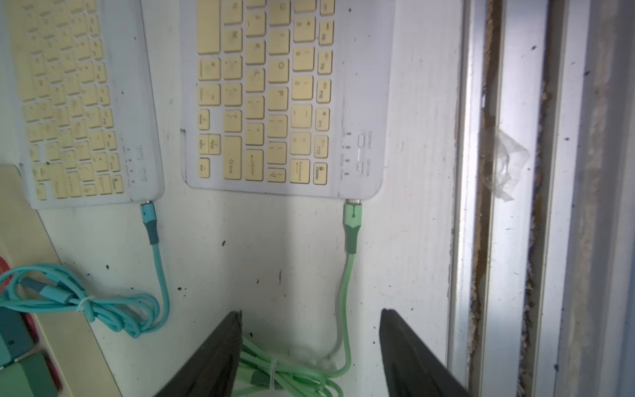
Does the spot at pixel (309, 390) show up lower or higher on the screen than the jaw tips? lower
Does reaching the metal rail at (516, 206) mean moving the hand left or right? right
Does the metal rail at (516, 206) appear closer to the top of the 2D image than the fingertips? yes
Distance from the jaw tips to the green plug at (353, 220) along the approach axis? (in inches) roughly 2.5 inches
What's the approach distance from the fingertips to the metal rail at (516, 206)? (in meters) roughly 0.055 meters
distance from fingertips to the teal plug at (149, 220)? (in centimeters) roughly 16.4 centimeters
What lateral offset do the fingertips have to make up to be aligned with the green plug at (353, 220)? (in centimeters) 2.6 centimeters to the right
